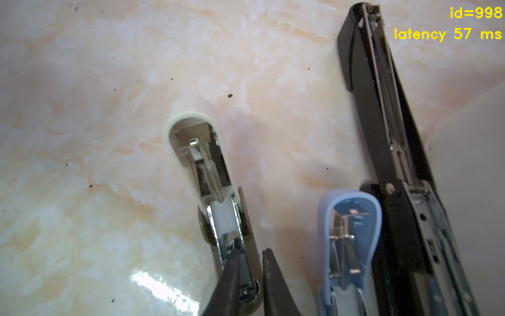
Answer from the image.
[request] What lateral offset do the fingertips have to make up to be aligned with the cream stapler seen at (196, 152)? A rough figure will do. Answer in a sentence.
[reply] The side offset from the fingertips to the cream stapler seen at (196, 152) works out to 0.02 m to the left.
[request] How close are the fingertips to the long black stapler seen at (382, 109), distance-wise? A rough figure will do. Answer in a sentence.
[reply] The gap from the gripper tips to the long black stapler seen at (382, 109) is around 0.12 m.
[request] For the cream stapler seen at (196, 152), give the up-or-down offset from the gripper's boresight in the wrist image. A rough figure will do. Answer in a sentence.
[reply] In gripper coordinates, the vertical delta from the gripper's pointing axis to the cream stapler seen at (196, 152) is 0.06 m up.
